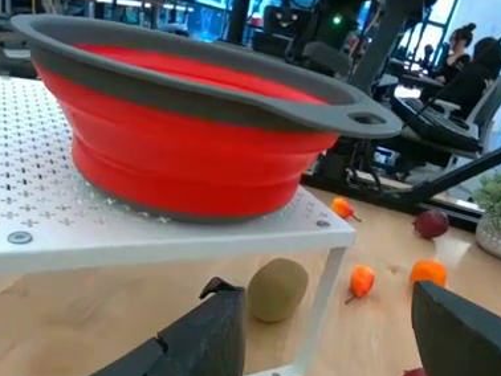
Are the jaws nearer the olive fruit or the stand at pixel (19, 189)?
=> The stand.
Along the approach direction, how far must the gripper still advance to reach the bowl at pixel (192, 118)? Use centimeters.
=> 9cm.
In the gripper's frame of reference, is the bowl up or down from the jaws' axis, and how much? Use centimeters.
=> Up: 3cm.
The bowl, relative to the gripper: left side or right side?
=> Left.
